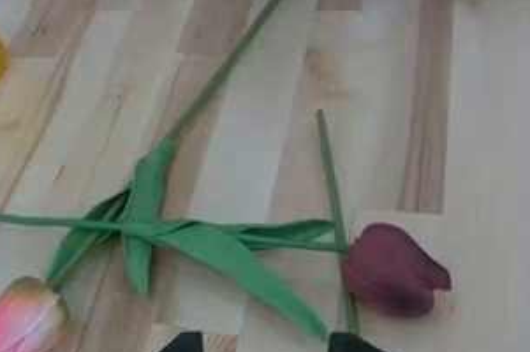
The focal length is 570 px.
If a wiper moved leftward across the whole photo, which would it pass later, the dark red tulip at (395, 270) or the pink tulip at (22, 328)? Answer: The pink tulip
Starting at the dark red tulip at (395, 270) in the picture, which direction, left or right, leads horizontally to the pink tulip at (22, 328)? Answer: Left
